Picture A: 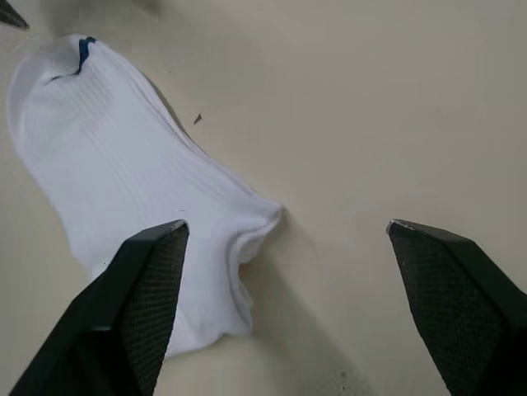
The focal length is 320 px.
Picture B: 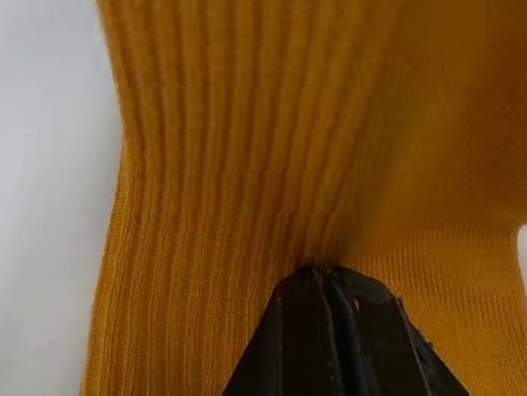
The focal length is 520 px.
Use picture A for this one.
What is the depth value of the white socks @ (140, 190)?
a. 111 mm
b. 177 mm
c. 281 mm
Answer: b.
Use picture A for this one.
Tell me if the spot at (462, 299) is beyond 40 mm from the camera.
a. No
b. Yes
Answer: b.
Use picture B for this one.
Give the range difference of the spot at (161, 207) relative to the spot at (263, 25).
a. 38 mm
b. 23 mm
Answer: b.
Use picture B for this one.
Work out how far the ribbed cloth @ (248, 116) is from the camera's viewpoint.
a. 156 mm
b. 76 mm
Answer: b.
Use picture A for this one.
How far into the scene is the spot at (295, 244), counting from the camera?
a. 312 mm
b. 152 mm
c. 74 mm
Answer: b.
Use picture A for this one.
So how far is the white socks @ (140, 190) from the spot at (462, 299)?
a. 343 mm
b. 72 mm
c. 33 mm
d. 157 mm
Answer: d.
